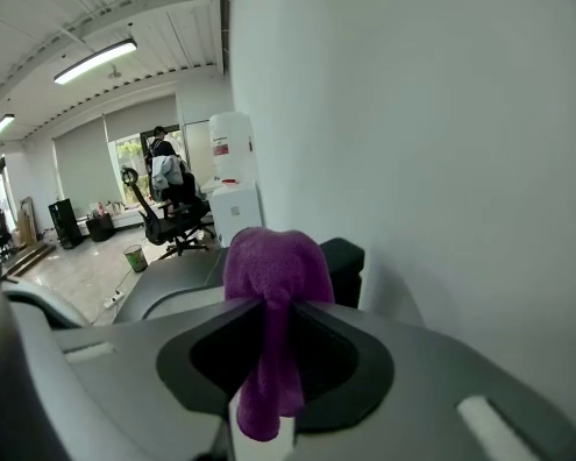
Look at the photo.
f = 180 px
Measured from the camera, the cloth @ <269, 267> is 11.3 cm away.
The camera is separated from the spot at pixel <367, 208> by 18.5 cm.
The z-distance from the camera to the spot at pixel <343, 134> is 18.5 cm.
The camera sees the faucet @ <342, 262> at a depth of 15.7 cm.
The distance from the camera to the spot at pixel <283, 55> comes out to 26.4 cm.
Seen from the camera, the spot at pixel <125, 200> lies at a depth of 346.5 cm.
